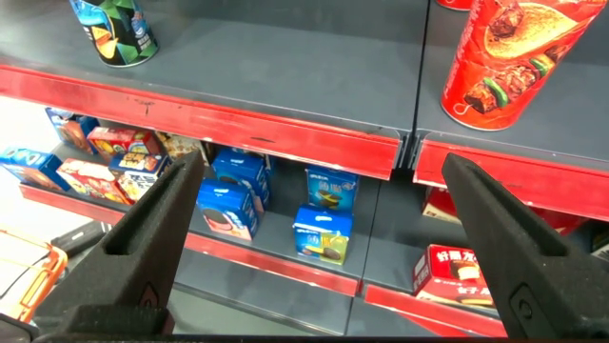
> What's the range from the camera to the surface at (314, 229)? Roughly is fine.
21 in
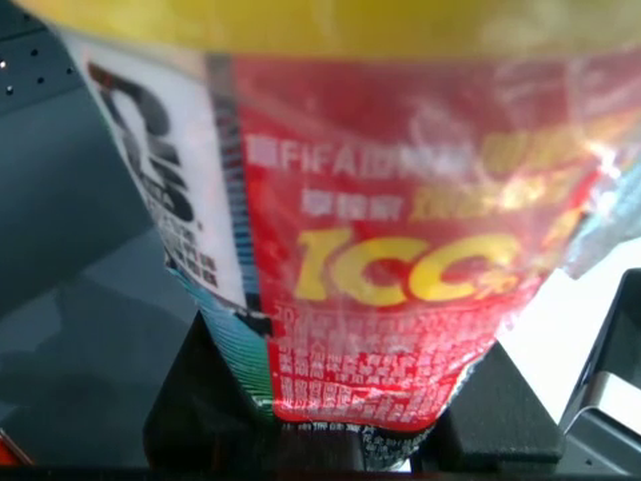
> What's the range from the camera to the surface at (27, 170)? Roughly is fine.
11 in
